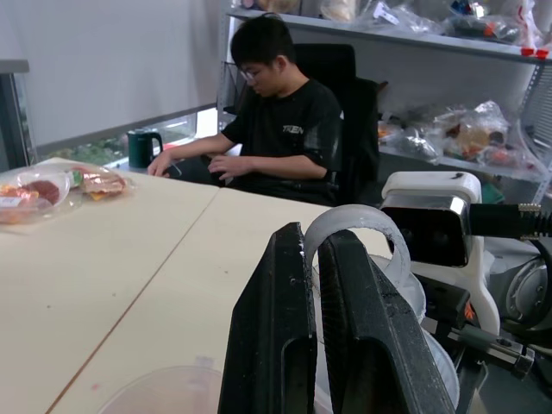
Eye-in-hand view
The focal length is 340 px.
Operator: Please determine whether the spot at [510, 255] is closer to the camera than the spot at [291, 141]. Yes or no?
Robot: yes
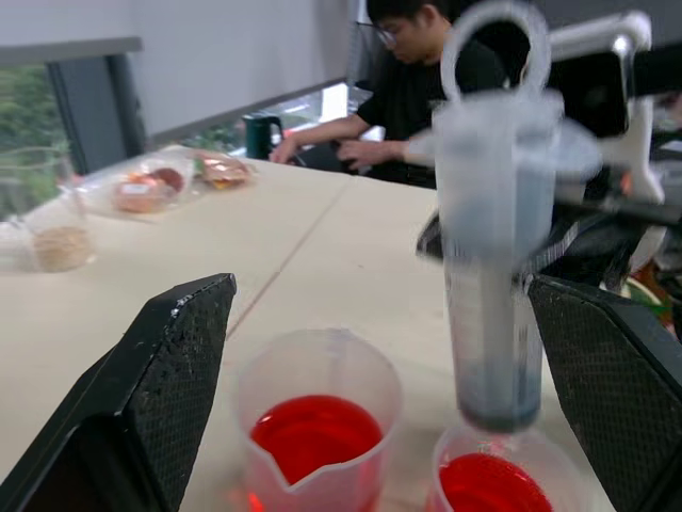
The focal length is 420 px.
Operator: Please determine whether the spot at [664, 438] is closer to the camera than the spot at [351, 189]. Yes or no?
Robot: yes
